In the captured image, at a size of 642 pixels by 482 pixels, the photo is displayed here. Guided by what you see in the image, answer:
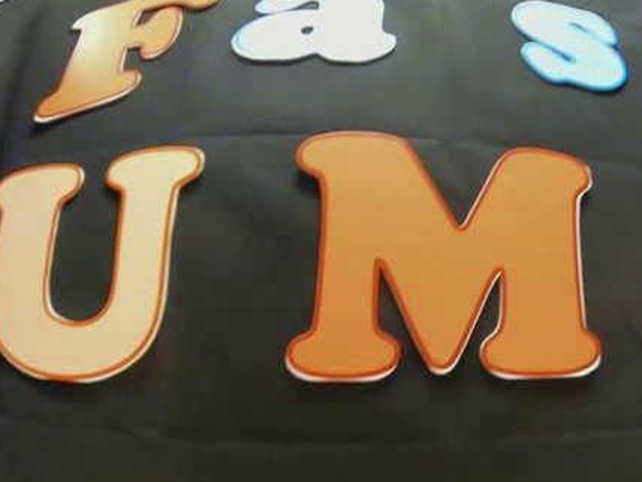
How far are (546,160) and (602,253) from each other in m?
0.160

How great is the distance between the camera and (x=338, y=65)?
0.648 m

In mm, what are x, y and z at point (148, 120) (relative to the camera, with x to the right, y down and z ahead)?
(-244, -199, 622)

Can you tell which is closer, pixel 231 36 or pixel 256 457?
pixel 256 457

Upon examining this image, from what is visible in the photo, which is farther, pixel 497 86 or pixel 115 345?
pixel 497 86

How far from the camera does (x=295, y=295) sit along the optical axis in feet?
1.721

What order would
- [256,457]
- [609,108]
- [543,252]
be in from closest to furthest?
[256,457] < [543,252] < [609,108]

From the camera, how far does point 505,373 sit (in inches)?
19.13

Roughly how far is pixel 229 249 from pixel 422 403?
11.70 inches

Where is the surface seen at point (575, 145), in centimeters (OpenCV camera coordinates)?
(35.0, -16.9, 59.4)

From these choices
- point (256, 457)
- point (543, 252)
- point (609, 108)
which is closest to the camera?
point (256, 457)

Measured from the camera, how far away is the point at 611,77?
0.649 metres

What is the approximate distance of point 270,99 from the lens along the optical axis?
0.625 m

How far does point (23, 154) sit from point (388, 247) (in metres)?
0.574

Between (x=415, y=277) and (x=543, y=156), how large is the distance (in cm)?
26.9

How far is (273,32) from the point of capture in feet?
2.235

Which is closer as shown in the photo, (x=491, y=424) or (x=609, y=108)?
(x=491, y=424)

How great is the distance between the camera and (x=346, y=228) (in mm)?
547

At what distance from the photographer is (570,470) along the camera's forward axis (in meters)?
0.448

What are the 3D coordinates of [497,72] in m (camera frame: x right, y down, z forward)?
(0.250, -0.301, 0.644)

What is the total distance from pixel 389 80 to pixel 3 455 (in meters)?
0.781

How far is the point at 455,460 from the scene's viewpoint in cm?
46.0

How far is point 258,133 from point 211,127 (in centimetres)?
6.6
